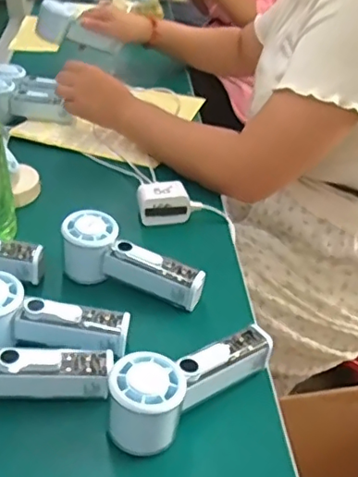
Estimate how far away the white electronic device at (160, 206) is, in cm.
69.0
